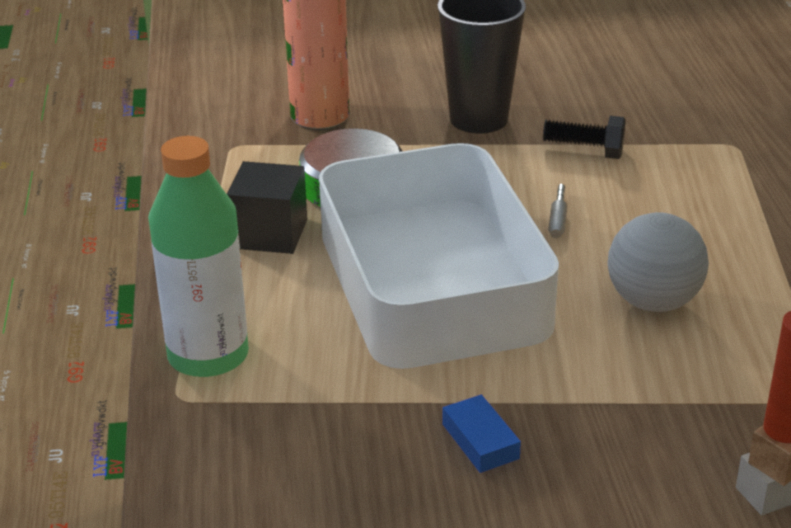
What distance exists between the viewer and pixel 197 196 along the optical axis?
0.897 metres

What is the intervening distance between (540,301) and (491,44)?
0.964ft

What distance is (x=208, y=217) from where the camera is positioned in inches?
35.50

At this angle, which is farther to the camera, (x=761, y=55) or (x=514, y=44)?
(x=761, y=55)

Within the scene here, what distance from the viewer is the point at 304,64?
120.3cm

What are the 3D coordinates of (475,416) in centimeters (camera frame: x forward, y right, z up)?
(90.9, 5.2, -9.8)

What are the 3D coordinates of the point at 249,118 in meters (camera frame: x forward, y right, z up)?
(1.262, -0.131, 0.131)

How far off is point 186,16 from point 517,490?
746mm

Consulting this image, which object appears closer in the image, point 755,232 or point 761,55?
point 755,232

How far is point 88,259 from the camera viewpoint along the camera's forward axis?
2325 millimetres

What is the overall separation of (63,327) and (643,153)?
122.9 centimetres

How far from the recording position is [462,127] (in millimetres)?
1237

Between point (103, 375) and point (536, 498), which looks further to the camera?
point (103, 375)

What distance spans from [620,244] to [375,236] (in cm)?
20.4

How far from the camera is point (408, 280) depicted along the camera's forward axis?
1051mm

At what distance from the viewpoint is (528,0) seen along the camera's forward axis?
1458mm

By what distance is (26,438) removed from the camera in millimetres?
1969

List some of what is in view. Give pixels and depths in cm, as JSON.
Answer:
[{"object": "bin", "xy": [434, 252], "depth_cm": 108.1}, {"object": "bolt", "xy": [589, 134], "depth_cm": 119.1}]
